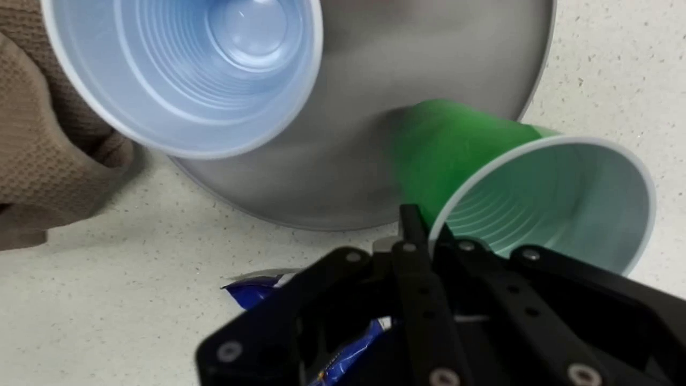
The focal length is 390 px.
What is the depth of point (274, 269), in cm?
32.0
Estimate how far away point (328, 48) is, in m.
0.249
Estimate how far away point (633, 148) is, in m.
0.290
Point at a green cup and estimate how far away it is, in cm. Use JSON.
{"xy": [445, 145], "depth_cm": 16.9}
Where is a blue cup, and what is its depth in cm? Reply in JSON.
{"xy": [215, 70], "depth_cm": 22.2}
